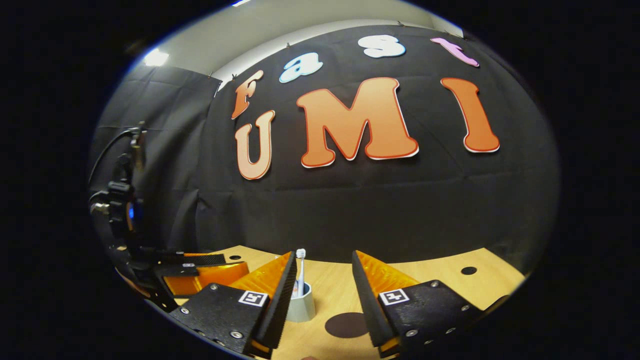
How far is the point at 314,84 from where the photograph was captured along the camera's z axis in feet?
1.652

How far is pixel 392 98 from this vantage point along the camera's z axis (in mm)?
380

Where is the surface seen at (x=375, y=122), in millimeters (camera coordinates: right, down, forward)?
(153, -201, 411)

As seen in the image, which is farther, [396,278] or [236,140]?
[236,140]

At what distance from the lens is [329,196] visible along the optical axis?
507mm

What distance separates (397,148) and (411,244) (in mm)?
329

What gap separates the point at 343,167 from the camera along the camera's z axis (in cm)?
47.4

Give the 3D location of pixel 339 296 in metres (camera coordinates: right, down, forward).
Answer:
(0.045, 0.332, 0.317)

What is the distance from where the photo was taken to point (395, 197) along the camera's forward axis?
1.365ft

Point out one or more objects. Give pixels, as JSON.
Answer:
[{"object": "dark round coaster", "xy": [347, 324]}]

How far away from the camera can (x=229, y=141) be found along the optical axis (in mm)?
765

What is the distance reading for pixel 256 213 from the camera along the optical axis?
2.182ft

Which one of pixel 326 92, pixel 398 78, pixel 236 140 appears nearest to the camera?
pixel 398 78

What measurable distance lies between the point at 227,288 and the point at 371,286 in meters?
0.093

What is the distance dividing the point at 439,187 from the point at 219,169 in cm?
98.8

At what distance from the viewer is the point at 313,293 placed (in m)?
0.347

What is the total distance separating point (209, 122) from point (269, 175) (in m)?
0.684

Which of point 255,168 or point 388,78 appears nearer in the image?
point 388,78
